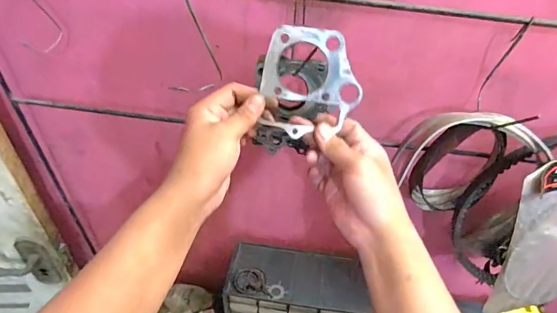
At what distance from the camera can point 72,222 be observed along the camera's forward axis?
76.5cm

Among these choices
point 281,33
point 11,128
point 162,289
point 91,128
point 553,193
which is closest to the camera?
point 162,289

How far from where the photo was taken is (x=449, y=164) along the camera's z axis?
615 millimetres

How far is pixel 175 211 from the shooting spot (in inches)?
13.09

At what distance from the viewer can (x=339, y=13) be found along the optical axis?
48.8 centimetres

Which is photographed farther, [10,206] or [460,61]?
[10,206]

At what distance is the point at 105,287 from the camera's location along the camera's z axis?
0.305 m

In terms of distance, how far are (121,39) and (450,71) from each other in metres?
0.447

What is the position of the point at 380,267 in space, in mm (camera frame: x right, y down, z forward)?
(95, 104, 339)

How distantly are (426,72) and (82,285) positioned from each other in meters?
0.476

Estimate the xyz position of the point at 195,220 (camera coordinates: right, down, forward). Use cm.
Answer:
(-7.6, 6.1, 35.0)

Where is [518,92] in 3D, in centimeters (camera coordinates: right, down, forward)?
(32.3, -8.6, 50.3)

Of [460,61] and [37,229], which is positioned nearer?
[460,61]

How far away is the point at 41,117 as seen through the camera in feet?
2.118

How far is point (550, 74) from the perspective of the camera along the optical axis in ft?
1.601

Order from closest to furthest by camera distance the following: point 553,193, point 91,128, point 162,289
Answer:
point 162,289 < point 553,193 < point 91,128

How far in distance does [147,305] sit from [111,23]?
1.238ft

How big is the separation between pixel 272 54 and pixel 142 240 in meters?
0.212

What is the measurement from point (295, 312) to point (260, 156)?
30.7 centimetres

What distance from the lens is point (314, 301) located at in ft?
2.160

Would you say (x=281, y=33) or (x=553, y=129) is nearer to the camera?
(x=281, y=33)

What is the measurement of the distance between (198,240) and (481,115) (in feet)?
2.035

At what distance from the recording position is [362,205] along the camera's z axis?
0.352 m
